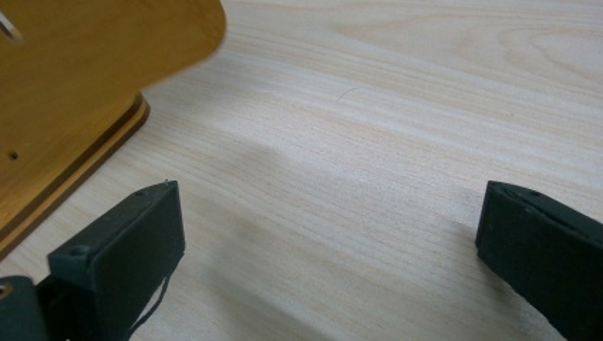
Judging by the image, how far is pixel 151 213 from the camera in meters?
0.068

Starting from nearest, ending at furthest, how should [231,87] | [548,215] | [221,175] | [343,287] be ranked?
[548,215]
[343,287]
[221,175]
[231,87]

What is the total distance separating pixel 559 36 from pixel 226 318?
0.592 feet

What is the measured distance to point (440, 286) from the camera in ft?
0.311

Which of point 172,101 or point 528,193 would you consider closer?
point 528,193

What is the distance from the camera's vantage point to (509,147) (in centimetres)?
11.4

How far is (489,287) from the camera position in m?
0.092

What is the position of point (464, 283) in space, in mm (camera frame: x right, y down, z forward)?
(50, 34, 94)

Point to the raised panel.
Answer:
(107, 34)

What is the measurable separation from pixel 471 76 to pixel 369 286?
0.101 metres

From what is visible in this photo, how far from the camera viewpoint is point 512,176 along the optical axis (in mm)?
108

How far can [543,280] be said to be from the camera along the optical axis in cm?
6.8

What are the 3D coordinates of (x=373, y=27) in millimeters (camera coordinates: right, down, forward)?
(38, -74, 158)

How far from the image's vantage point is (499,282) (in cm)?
9.3

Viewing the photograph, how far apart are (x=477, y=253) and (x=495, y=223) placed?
0.022 metres

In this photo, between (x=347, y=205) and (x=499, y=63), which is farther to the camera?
(x=499, y=63)

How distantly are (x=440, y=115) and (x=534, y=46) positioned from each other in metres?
0.058

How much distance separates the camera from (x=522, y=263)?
2.87 inches
